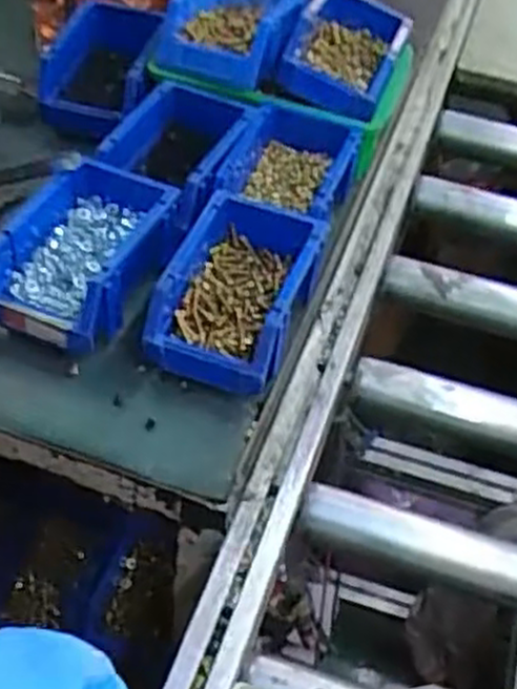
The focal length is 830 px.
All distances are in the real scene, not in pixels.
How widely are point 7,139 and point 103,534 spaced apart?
45.5cm

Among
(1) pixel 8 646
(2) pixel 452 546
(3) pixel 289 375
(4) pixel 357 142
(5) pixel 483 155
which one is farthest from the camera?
(5) pixel 483 155

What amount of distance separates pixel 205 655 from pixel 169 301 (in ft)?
0.892

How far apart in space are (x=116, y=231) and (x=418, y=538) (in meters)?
0.370

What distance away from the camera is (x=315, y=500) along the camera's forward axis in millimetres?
648

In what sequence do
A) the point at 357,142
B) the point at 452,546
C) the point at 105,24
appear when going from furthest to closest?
the point at 105,24 > the point at 357,142 > the point at 452,546

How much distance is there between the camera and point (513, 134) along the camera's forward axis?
103.2 centimetres

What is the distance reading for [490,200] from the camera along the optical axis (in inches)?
36.08

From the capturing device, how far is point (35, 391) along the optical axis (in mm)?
657

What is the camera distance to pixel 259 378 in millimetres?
633

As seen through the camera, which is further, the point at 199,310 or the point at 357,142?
the point at 357,142

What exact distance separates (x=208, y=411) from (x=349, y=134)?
0.324 meters

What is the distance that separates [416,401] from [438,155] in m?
0.440

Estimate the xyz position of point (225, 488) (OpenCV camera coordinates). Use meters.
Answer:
(-0.024, 0.105, 0.594)

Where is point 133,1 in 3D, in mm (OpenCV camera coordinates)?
(-153, -418, 1057)

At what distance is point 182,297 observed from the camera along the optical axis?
67.4 centimetres

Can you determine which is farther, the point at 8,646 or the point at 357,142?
the point at 357,142

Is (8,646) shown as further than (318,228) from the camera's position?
No

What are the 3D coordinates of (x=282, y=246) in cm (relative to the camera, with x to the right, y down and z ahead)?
(2.1, -8.5, 73.5)

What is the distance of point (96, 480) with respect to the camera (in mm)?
613

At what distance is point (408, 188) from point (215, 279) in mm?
324

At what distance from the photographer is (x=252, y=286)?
0.709 meters

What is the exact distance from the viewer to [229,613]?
1.860ft
